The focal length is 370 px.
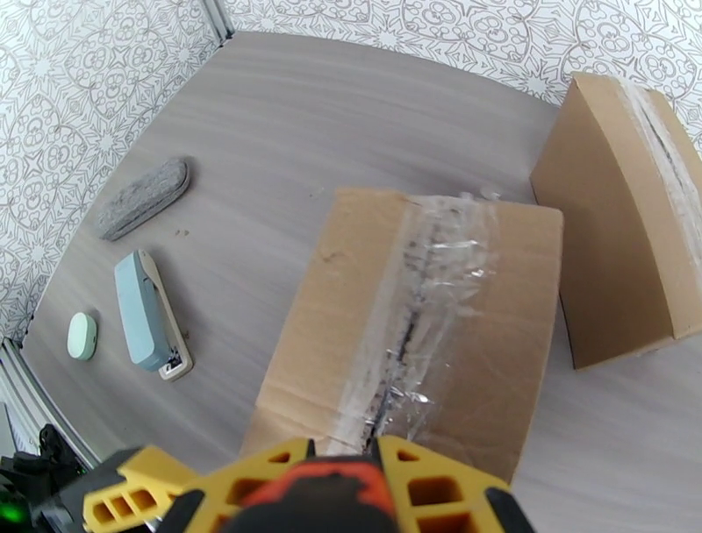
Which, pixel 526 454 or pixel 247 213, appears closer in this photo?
pixel 526 454

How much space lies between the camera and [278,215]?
1.326 feet

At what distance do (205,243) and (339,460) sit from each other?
0.377m

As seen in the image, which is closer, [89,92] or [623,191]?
[623,191]

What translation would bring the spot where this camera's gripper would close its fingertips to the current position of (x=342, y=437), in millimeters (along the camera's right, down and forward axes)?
(-4, 32, 73)

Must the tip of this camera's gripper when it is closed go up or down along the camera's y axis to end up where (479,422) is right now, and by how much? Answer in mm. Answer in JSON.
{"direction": "down", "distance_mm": 23}

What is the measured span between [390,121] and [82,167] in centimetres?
50.4

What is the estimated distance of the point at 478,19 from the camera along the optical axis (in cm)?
39.0

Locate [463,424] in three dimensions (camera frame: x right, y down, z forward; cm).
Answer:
(5.4, 7.3, 15.3)

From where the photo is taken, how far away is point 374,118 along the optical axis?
440 mm

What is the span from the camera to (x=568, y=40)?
33.7 cm

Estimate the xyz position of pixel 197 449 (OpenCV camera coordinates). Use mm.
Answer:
(-152, 185, 318)

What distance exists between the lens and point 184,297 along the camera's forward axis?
0.382m

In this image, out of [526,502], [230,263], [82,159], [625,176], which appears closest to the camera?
[625,176]

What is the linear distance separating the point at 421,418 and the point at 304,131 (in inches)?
15.30

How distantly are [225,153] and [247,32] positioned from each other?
316mm

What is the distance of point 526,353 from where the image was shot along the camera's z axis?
6.18 inches

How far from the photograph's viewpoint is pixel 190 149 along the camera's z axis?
46.4cm

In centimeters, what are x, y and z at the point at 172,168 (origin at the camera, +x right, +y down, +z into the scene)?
(-21.9, -12.5, 41.2)

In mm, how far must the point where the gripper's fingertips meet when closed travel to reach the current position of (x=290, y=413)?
94

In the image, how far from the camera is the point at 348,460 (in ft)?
0.226

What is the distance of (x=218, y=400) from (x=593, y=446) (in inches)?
15.20

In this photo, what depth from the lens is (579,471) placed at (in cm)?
26.0

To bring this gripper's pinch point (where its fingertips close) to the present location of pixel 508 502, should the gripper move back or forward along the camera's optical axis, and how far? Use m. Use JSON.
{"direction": "back", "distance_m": 0.037}

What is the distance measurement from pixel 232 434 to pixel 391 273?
9.72 inches

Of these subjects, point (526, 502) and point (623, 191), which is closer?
point (623, 191)

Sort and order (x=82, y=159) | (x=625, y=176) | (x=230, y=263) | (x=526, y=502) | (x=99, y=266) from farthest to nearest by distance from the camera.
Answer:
(x=82, y=159) > (x=99, y=266) > (x=230, y=263) > (x=526, y=502) > (x=625, y=176)
